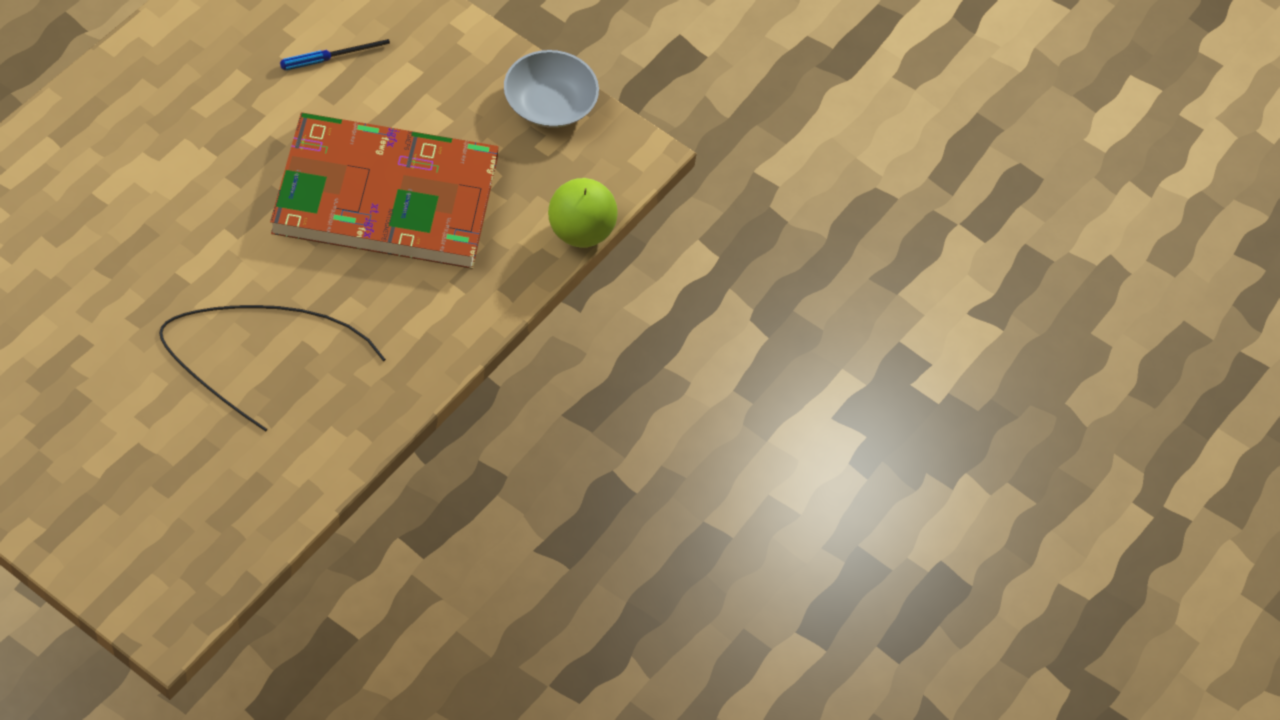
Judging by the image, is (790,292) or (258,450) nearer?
(258,450)

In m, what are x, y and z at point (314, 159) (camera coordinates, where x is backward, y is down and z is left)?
(-2.885, -0.231, 0.375)

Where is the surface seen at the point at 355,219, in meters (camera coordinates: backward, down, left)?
(-2.846, -0.160, 0.323)

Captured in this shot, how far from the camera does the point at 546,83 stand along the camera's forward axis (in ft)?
9.837

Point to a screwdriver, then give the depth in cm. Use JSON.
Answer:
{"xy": [324, 55], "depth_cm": 298.1}

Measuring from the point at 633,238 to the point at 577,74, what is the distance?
0.937m

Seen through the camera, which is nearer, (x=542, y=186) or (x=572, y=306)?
(x=542, y=186)

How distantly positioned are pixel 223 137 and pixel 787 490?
114.3cm

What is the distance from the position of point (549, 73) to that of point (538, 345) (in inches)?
33.86

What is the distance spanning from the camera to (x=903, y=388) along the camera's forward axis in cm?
381.3

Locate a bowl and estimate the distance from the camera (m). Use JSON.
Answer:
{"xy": [551, 88], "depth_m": 2.995}

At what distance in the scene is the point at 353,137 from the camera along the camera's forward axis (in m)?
2.907

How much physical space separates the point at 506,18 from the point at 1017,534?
121.0 centimetres

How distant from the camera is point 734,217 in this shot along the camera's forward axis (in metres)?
3.955

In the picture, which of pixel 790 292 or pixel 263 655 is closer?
pixel 263 655

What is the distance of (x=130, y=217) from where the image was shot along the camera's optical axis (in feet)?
9.352

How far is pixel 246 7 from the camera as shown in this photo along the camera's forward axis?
119.12 inches

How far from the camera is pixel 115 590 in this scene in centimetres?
260.3

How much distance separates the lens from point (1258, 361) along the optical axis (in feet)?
12.778
